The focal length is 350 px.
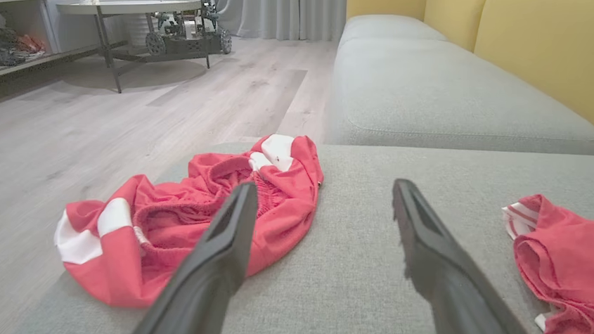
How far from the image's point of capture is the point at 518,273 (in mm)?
277

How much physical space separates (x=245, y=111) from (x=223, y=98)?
25.1cm

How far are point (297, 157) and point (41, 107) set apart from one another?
1911 mm

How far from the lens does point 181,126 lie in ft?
5.030

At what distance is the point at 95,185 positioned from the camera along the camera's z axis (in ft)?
3.773

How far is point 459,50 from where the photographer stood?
1204 mm

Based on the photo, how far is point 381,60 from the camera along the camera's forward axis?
1.043 metres

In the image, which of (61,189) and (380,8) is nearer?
(61,189)

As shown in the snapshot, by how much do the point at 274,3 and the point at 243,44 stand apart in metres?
0.610

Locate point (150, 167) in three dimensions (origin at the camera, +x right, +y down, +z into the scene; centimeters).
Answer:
(-50.5, -0.3, 123.2)

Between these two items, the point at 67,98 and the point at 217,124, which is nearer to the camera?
the point at 217,124

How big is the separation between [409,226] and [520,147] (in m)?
0.664

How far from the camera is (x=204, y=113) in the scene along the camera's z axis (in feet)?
5.410

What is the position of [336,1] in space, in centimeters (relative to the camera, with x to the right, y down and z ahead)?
(38.2, -163.1, 325.6)

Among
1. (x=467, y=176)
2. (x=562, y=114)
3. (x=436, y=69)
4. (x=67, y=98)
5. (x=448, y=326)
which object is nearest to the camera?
(x=448, y=326)

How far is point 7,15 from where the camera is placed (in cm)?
198.2

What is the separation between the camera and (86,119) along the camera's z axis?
1.639 metres

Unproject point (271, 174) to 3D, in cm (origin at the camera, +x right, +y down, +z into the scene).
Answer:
(-2.8, 0.7, 38.5)

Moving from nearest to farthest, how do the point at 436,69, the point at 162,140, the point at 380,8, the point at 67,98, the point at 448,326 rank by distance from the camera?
1. the point at 448,326
2. the point at 436,69
3. the point at 162,140
4. the point at 67,98
5. the point at 380,8

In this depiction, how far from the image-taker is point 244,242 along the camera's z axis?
0.304 ft

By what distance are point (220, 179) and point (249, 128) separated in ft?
3.630

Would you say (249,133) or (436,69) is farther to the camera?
(249,133)

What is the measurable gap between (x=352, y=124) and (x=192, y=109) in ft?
3.937
